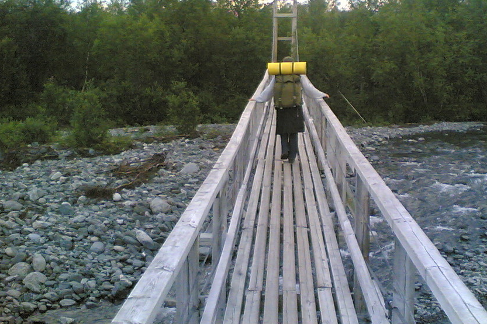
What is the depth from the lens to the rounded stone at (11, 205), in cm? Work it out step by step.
Opposite edges: (2, 206), (22, 204)
True span across the view ~ 30.5 cm
Apparent span = sqrt((22 - 2)**2 + (206 - 204)**2) = 20 px
Focal length ~ 500 px
Distance from the camera = focal length * true span / apparent span = 500 * 30.5 / 20 = 762.5 cm
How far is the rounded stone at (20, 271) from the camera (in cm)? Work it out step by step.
Opposite edges: (8, 270), (30, 270)
True span across the view ~ 26.3 cm
Apparent span = 30 - 8 = 22 px
Distance from the camera = focal length * true span / apparent span = 500 * 26.3 / 22 = 597.7 cm
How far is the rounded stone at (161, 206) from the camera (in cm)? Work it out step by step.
Opposite edges: (149, 205), (170, 205)
True span across the view ~ 35.2 cm
Apparent span = 170 - 149 = 21 px
Distance from the camera = focal length * true span / apparent span = 500 * 35.2 / 21 = 838.1 cm
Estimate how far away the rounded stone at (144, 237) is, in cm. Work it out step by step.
Opposite edges: (134, 229), (153, 248)
True span across the view ~ 36.8 cm
Apparent span = sqrt((153 - 134)**2 + (248 - 229)**2) = 27 px
Distance from the camera = focal length * true span / apparent span = 500 * 36.8 / 27 = 681.5 cm
